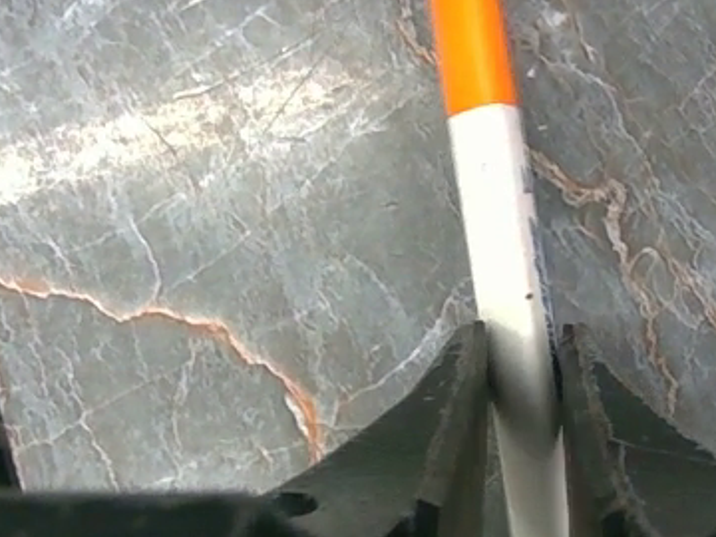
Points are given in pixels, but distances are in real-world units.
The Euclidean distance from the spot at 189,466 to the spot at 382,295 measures 4.4cm.
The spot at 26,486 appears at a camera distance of 15.8cm.
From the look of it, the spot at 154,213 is 15.8cm from the camera.
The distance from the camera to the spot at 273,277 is 15.7cm.
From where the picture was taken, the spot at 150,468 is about 15.8cm away.
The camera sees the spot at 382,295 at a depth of 15.6cm.
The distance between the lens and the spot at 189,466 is 15.8cm.
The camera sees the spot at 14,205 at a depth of 16.0cm.
